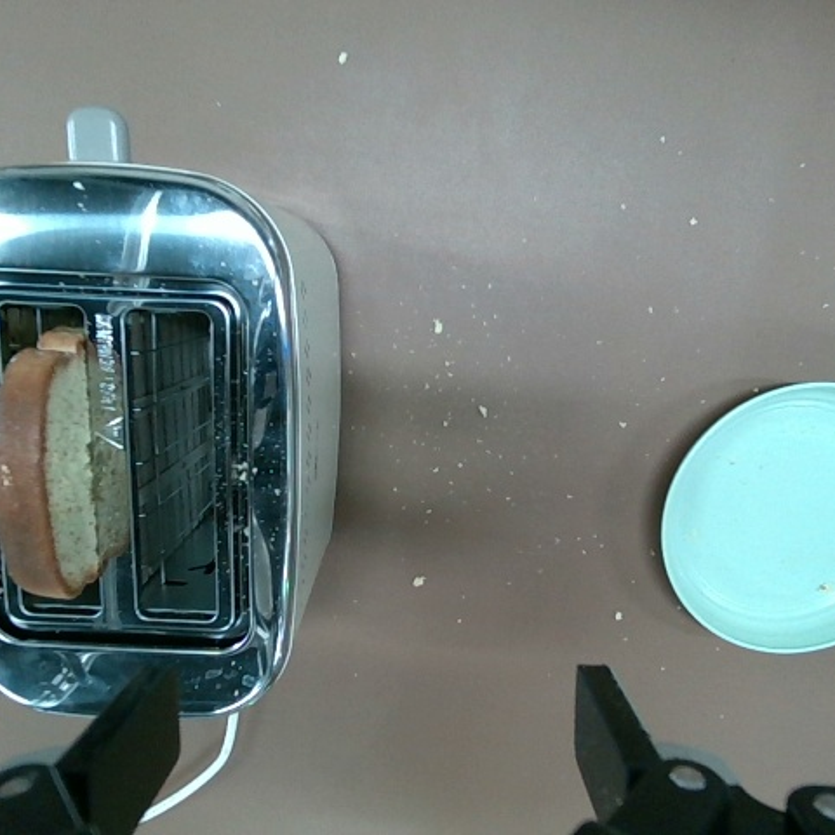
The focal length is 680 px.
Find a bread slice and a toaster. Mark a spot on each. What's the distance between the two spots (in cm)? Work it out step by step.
Bread slice: at (58, 461), depth ≈ 25.2 cm
Toaster: at (200, 291), depth ≈ 27.1 cm
Difference across the image ≈ 8.3 cm
Depth difference = 27.1 - 25.2 = 1.9 cm
Total distance = √(difference across the image² + depth difference²) = √(8.3² + 1.9²) = 8.5 cm
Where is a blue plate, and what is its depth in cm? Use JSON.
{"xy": [804, 512], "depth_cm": 48.3}
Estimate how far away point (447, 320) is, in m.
0.456
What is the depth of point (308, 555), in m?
0.356
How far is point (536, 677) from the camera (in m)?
0.514
